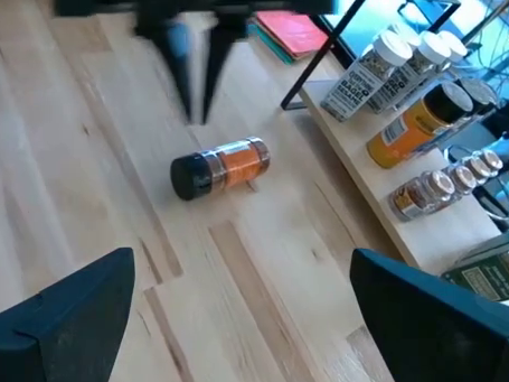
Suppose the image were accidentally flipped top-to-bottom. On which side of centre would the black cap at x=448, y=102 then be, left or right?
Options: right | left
right
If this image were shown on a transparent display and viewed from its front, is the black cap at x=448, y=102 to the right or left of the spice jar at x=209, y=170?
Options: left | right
right
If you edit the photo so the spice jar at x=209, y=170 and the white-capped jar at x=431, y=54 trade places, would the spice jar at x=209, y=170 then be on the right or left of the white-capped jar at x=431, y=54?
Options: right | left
right
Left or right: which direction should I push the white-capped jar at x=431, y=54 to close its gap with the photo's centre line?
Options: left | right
left
